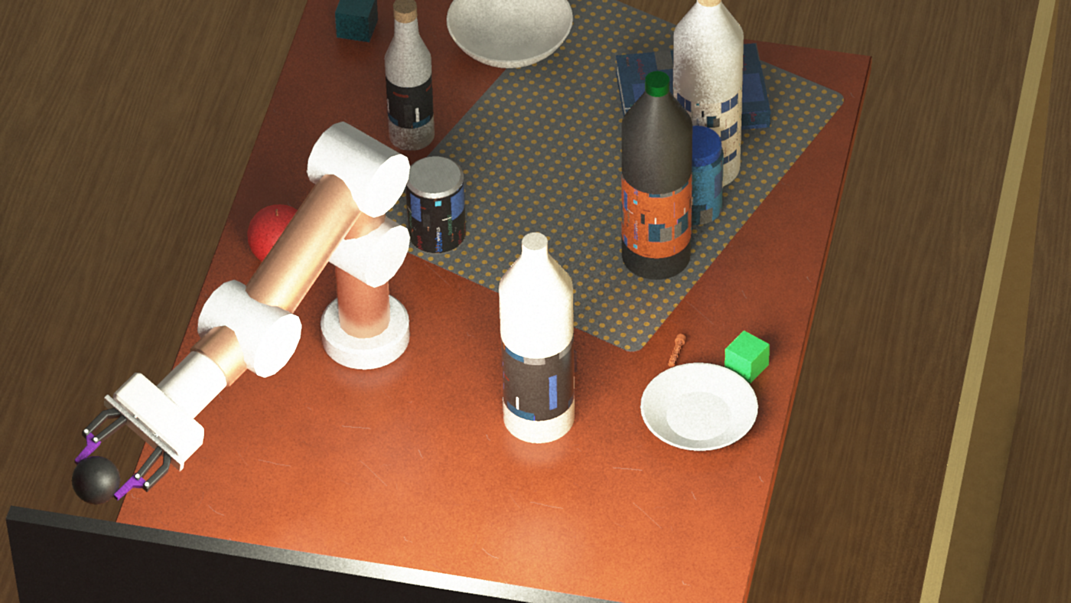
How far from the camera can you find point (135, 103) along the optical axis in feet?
21.591

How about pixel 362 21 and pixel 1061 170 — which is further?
pixel 1061 170

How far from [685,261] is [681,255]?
2.2cm

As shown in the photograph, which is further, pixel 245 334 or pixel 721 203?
pixel 721 203

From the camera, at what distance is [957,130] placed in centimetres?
651.2

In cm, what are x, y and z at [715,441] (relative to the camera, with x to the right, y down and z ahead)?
(22.0, 17.1, 520.6)

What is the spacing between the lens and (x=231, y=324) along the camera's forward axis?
5.044m

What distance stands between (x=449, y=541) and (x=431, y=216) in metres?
0.480

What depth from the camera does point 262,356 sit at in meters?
5.043

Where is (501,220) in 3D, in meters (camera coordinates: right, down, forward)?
(-0.044, -0.105, 5.482)

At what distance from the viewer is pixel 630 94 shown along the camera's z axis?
5592 millimetres

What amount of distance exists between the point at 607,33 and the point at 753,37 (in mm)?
975

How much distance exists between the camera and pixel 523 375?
5.136 meters

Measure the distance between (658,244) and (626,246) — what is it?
0.052 m

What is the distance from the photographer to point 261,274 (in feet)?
16.645

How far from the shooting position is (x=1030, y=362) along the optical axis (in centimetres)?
618.4

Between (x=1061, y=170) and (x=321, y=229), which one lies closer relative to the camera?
(x=321, y=229)
